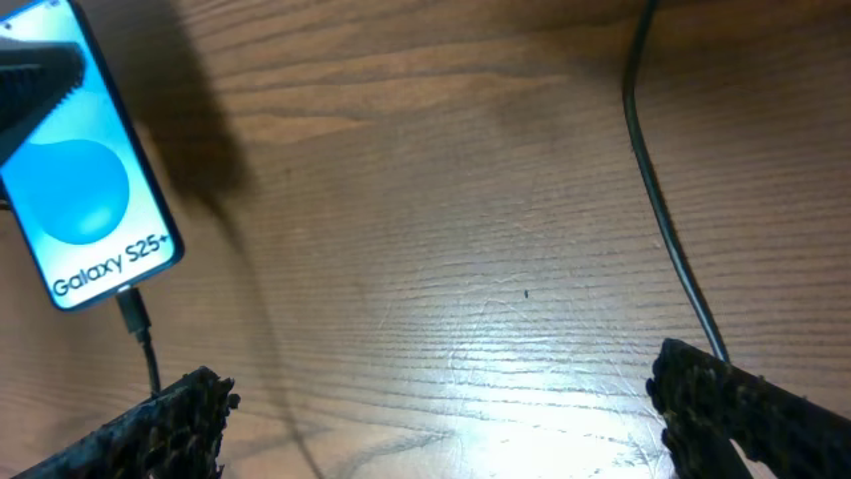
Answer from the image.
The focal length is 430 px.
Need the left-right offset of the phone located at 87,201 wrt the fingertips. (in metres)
0.176 metres left to line up with the phone located at 87,201.
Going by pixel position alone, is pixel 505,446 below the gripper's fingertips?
Yes.
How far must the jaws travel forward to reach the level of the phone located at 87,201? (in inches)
Approximately 5.4 inches.
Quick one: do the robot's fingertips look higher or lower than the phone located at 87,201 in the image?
In the image, the robot's fingertips appear lower than the phone located at 87,201.
